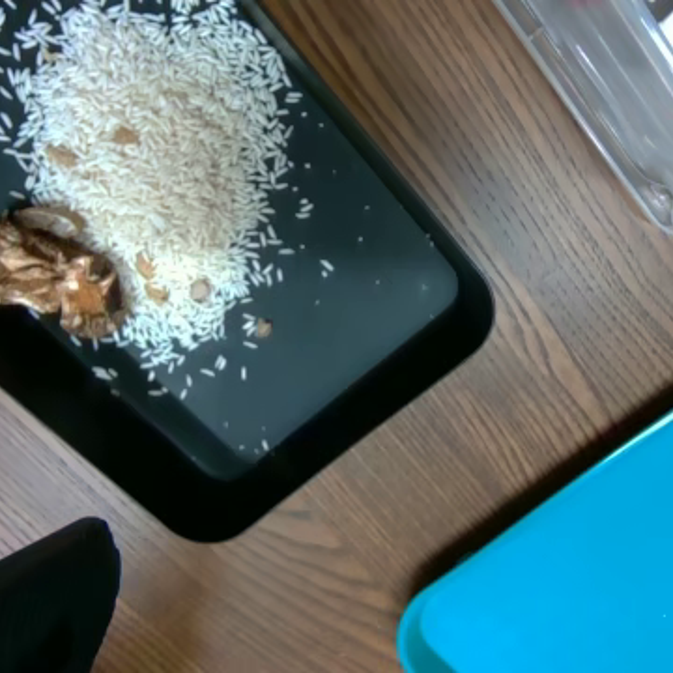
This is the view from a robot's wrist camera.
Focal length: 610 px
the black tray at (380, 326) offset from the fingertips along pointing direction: 7.8 inches
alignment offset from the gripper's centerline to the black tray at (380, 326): 0.6 inches to the left, 2.1 inches down
